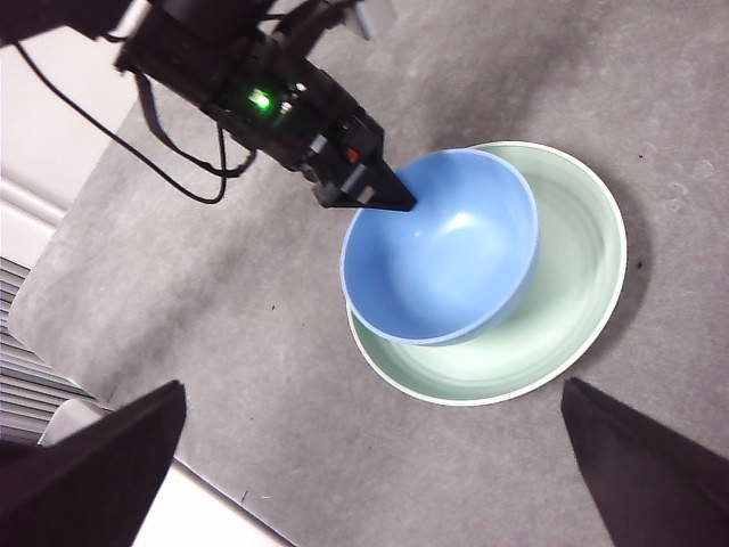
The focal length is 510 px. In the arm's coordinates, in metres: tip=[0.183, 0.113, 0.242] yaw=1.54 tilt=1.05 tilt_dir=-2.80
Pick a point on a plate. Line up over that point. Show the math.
Plate: pixel (570, 286)
Spot straight below the gripper: (588, 513)
Gap right in the picture ≈ 0.019 m (as if seen from straight overhead; perspective puts the point's pixel left of the landing spot)
Gap up in the picture ≈ 0.134 m
Picture right, in the arm's axes = (cos(yaw), sin(yaw)) = (cos(1.54), sin(1.54)) = (0.031, 1.000)
Picture up, in the arm's axes = (-sin(yaw), cos(yaw)) = (-1.000, 0.031)
Move = gap right × picture right + gap up × picture up = 0.019 × (0.031, 1.000) + 0.134 × (-1.000, 0.031) = (-0.133, 0.023) m
New position = tip + move = (0.183, 0.113) + (-0.133, 0.023) = (0.050, 0.136) m
Distance to move = √((-0.133)² + 0.023²) = 0.135 m
Lined up already (within 0.02 m)? 0.135 ≥ 0.02, so no
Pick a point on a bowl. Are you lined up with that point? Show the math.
Bowl: pixel (439, 244)
Spot straight below the gripper: (588, 513)
Gap right in the picture ≈ -0.064 m
Gap up in the picture ≈ 0.187 m
Picture right, in the arm's axes = (cos(yaw), sin(yaw)) = (cos(1.54), sin(1.54)) = (0.031, 1.000)
Picture up, in the arm's axes = (-sin(yaw), cos(yaw)) = (-1.000, 0.031)
Move = gap right × picture right + gap up × picture up = -0.064 × (0.031, 1.000) + 0.187 × (-1.000, 0.031) = (-0.189, -0.058) m
New position = tip + move = (0.183, 0.113) + (-0.189, -0.058) = (-0.006, 0.055) m
Distance to move = √((-0.189)² + (-0.058)²) = 0.198 m
Lined up (within 0.02 m)? 0.198 ≥ 0.02, so no
